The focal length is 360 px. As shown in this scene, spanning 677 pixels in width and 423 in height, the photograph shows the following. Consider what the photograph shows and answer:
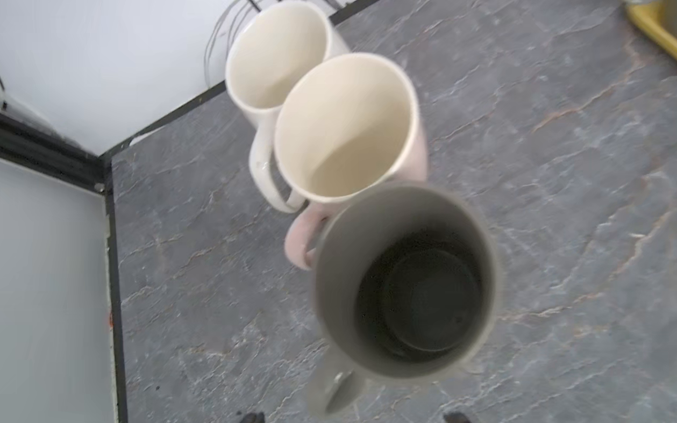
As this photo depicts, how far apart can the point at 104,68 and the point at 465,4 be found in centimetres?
35.4

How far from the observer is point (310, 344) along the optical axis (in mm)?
274

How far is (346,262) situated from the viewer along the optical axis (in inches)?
7.51

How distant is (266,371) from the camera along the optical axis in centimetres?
28.0

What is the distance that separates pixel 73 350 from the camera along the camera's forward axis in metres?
0.37

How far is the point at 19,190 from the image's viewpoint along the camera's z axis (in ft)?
1.27

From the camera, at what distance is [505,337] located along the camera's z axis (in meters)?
0.23

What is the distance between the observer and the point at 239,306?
306 mm

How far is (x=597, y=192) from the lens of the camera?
231mm

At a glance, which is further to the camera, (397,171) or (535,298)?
(535,298)

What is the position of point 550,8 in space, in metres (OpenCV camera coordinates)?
(0.166, -0.147, 0.278)

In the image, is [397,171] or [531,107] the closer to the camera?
[397,171]

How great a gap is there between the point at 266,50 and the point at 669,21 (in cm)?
27.3

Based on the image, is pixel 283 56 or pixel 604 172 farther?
pixel 283 56

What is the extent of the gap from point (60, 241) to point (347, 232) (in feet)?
1.23

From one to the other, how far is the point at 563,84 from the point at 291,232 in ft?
0.73

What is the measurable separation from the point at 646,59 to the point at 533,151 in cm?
9.5

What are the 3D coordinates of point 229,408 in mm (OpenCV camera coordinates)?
(-84, 145, 283)

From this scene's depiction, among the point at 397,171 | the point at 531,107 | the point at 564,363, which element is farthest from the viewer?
the point at 531,107

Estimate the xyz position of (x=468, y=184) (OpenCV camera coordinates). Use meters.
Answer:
(0.097, -0.018, 0.263)

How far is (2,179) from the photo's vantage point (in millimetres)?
377

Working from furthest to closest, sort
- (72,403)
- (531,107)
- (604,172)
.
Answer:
1. (72,403)
2. (531,107)
3. (604,172)

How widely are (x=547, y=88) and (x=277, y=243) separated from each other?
0.24m
